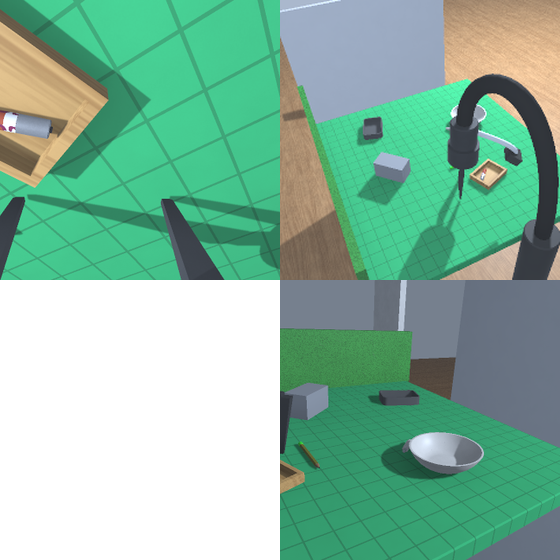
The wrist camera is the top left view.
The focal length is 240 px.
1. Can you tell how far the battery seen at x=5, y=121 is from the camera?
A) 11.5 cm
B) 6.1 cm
A) 11.5 cm
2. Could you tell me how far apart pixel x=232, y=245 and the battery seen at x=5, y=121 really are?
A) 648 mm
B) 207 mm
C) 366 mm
B) 207 mm
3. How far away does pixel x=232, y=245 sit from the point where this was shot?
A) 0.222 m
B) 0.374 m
A) 0.222 m
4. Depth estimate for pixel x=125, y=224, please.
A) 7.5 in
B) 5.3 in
A) 7.5 in
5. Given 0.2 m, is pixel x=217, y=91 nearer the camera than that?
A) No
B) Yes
B) Yes
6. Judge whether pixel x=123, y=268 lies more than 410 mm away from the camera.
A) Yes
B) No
B) No
